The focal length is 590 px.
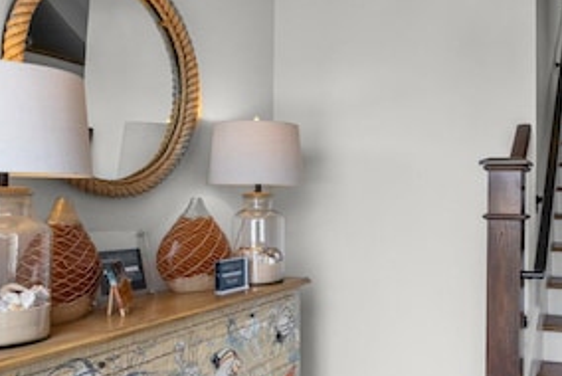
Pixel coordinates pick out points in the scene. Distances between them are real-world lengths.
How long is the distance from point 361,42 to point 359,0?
21cm

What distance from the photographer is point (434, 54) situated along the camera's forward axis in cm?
271

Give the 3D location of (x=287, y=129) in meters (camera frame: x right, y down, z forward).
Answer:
(0.04, -0.24, 2.43)

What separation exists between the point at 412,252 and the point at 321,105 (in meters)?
0.87

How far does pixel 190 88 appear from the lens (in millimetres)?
2486

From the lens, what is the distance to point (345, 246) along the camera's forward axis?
2.94 meters

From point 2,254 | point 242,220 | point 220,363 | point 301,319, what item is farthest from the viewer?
point 301,319

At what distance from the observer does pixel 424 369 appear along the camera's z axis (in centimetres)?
270

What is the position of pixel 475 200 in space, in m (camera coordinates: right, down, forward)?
(0.90, 0.06, 2.58)

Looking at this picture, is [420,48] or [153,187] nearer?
[153,187]

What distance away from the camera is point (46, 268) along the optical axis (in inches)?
64.4

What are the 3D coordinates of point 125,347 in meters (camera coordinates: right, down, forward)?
(-0.40, 0.43, 1.71)

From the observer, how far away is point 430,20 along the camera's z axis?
8.95 feet

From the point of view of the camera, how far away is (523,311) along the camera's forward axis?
212cm

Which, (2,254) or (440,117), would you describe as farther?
(440,117)

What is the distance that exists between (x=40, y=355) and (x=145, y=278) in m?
0.83

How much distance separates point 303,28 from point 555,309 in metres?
1.91

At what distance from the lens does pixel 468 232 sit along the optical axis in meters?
2.60

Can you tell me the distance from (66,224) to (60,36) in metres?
0.62

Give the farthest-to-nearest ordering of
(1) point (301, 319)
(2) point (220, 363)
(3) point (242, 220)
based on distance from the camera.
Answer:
1. (1) point (301, 319)
2. (3) point (242, 220)
3. (2) point (220, 363)

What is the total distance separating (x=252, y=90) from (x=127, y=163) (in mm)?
925

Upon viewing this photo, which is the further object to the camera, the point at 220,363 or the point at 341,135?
the point at 341,135

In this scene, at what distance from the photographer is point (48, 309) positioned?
5.23 feet
